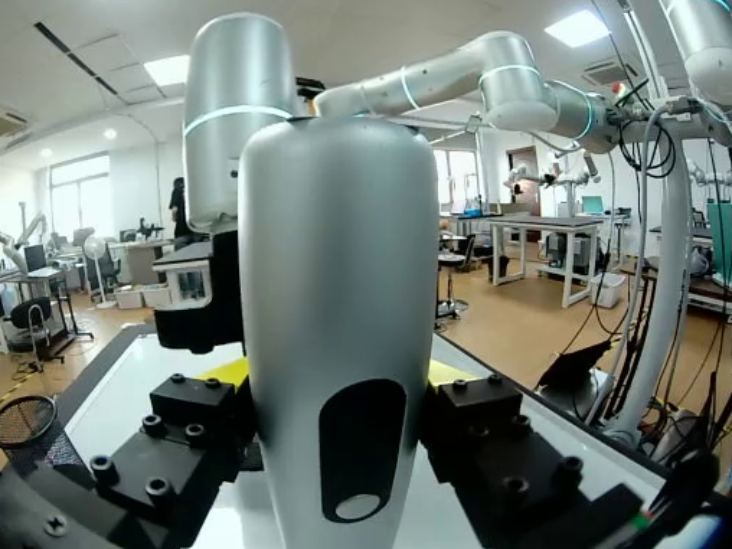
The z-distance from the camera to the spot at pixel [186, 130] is 0.19 m.
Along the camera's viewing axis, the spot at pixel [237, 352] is 0.49 m out.
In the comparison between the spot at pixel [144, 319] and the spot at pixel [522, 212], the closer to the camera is the spot at pixel [144, 319].
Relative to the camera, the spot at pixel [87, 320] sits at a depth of 2.42 m.
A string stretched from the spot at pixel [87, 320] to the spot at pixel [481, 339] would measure 4.09 m.
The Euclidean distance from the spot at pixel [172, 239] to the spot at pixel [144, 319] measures 1.42 m.
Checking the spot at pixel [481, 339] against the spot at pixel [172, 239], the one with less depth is the spot at pixel [481, 339].
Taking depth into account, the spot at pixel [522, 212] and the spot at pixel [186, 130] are 6.19 m apart.
